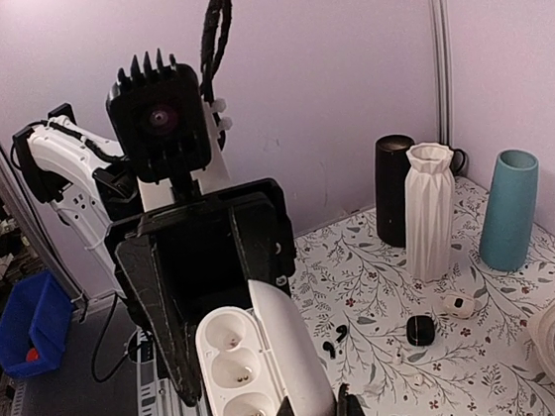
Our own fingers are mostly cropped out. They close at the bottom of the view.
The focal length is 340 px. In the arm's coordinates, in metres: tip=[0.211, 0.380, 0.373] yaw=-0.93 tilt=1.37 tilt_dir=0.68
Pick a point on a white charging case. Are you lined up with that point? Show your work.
White charging case: at (259, 361)
Going straight down, the gripper lands at: (321, 408)
Error right in the image ~ -0.019 m
Error up in the image ~ 0.016 m
Image right, in the arm's axes = (cos(yaw), sin(yaw)) = (cos(-0.93), sin(-0.93)) = (0.598, -0.802)
Image up, in the arm's axes = (-sin(yaw), cos(yaw)) = (0.802, 0.598)
Move = error right * image right + error up * image up = -0.019 * (0.598, -0.802) + 0.016 * (0.802, 0.598) = (0.001, 0.025) m
New position = tip + move = (0.211, 0.380) + (0.001, 0.025) = (0.212, 0.405) m
Distance to move = sqrt(0.001**2 + 0.025**2) = 0.025 m
Lined up (within 0.02 m)? 0.025 >= 0.02, so no
